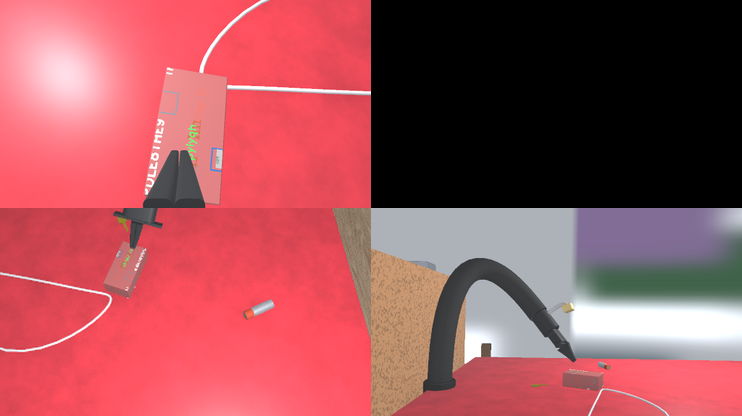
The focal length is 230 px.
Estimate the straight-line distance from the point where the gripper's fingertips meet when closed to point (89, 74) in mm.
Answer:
155

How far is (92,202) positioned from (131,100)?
0.339ft

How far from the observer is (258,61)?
285 mm

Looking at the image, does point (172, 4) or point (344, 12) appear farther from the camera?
point (344, 12)

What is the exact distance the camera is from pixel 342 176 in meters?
0.241

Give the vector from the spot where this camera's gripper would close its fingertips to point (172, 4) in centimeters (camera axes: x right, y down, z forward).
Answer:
(-1.4, -16.7, 14.8)

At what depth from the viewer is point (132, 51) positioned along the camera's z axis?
269 millimetres

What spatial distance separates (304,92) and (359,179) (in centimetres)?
10.7

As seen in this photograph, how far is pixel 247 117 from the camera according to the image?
0.832ft

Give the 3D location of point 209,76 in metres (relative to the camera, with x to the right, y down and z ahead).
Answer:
(0.023, -0.027, 0.219)

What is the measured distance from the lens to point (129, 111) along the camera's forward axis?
24.1 cm

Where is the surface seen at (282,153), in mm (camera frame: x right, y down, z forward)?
(102, 52, 243)

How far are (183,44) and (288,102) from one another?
0.464 feet

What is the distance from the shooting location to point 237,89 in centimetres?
26.2

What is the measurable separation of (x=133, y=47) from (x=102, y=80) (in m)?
0.054

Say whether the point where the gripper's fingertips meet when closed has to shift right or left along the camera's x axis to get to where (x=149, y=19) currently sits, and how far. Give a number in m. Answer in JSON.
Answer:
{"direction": "left", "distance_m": 0.041}

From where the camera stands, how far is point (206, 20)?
0.299 m

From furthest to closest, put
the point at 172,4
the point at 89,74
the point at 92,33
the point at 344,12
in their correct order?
the point at 344,12
the point at 172,4
the point at 92,33
the point at 89,74

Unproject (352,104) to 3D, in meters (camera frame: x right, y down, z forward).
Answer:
(0.200, 0.000, 0.277)

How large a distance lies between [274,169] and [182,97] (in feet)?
0.400

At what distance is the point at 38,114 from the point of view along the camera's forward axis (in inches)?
8.99

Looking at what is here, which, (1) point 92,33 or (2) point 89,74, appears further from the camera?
(1) point 92,33

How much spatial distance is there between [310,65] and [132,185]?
0.254m

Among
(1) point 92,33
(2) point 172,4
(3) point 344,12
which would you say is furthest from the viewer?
(3) point 344,12

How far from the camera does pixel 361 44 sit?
316mm
